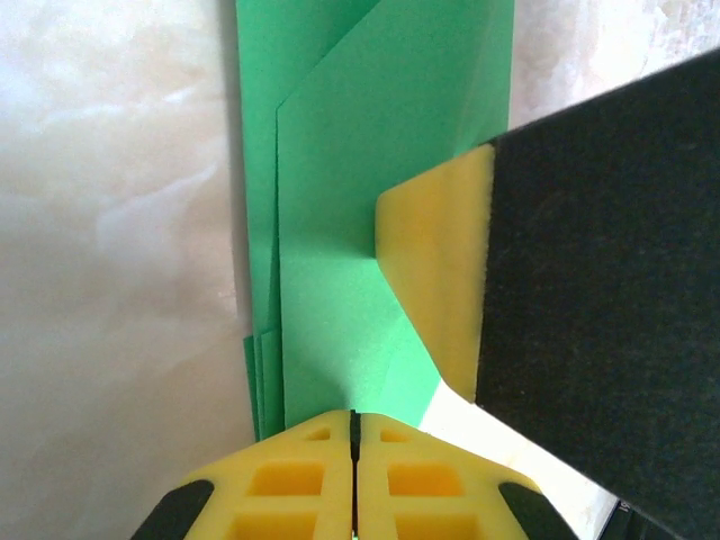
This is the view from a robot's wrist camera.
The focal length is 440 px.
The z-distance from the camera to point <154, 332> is 7 centimeters.
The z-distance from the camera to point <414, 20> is 10 centimeters.
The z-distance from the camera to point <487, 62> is 12 centimeters.
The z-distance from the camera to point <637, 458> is 5 centimeters.
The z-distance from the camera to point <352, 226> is 10 centimeters.
